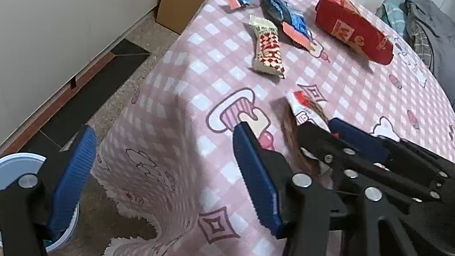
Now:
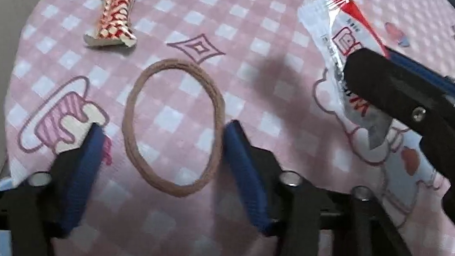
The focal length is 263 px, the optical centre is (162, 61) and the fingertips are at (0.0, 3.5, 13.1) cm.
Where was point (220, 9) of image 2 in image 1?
[322, 71]
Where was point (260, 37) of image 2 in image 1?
[344, 97]
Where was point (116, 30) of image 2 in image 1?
[276, 65]
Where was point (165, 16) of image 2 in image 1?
[293, 65]
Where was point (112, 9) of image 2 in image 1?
[269, 48]
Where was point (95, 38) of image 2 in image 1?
[259, 65]
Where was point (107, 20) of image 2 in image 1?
[266, 55]
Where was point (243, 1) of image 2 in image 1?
[334, 70]
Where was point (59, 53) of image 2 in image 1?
[228, 65]
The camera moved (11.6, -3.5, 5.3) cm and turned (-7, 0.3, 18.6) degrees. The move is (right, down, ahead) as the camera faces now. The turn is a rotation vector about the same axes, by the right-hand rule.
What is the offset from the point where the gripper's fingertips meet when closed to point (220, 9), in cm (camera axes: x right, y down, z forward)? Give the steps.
Match in image 1: (322, 71)
Lens distortion: too large to triangulate
Depth by eye ≈ 18.4 cm
Right of the camera ≈ 4.2 cm
Down from the camera ≈ -3.8 cm
From the fingertips = (right, down, depth) - fingertips = (4.2, -3.8, 18.4) - (0.0, 3.5, 13.1) = (4.2, -7.3, 5.3) cm
Between the fingers? no
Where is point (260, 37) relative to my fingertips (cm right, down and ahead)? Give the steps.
Match in image 1: (344, 97)
Lens distortion: too large to triangulate
Depth by eye ≈ 16.7 cm
Right of the camera ≈ 6.6 cm
Down from the camera ≈ -1.6 cm
From the fingertips = (right, down, depth) - fingertips = (6.6, -1.6, 16.7) - (0.0, 3.5, 13.1) = (6.6, -5.1, 3.6) cm
Between the fingers? no
